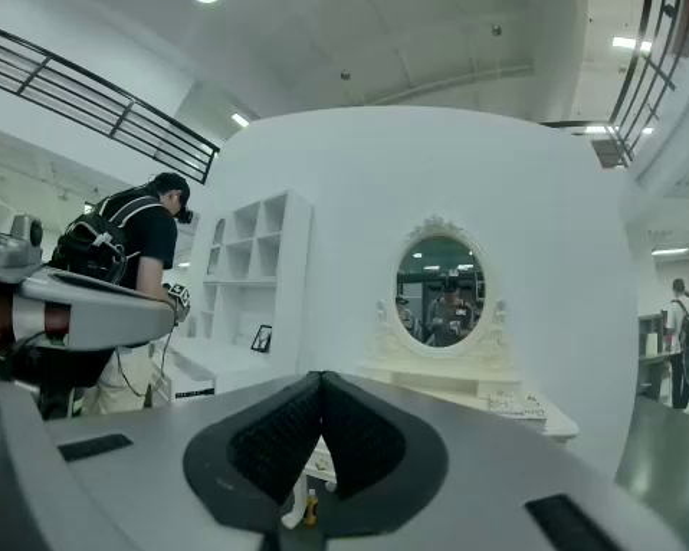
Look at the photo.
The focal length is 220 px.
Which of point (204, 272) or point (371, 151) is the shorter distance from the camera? point (371, 151)
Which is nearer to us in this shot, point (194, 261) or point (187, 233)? point (194, 261)
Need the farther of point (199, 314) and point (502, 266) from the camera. point (199, 314)
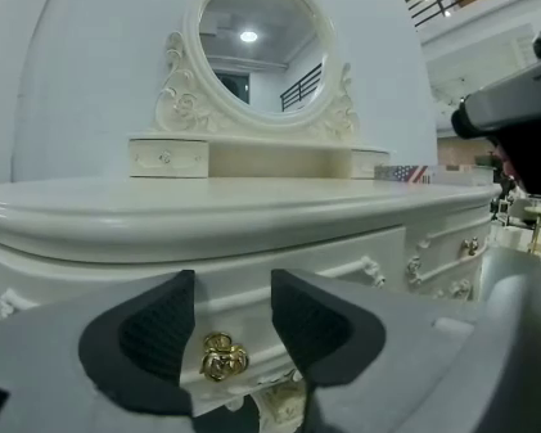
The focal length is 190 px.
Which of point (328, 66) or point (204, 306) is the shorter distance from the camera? point (204, 306)
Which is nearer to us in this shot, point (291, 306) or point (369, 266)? point (291, 306)
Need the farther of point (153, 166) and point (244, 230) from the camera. point (153, 166)
